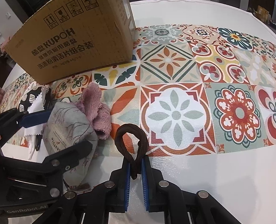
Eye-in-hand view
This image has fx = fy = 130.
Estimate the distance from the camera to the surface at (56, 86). About 23.7 cm.
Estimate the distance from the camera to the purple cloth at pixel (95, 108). About 14.9 cm.
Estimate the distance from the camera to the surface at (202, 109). About 14.7 cm.
